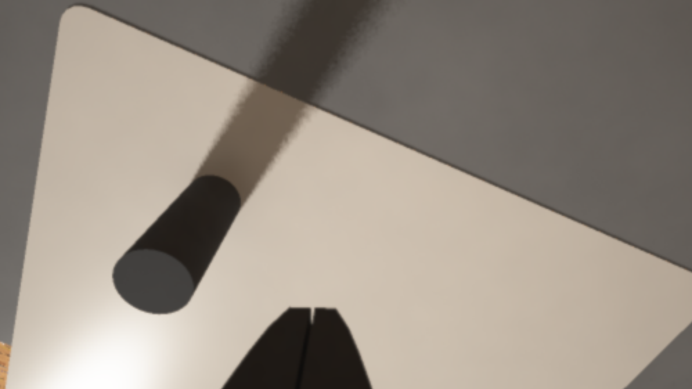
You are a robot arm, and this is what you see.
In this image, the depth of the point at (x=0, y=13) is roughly 166 mm.
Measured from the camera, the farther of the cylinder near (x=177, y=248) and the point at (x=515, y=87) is the point at (x=515, y=87).
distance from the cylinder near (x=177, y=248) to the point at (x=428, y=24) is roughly 139 mm
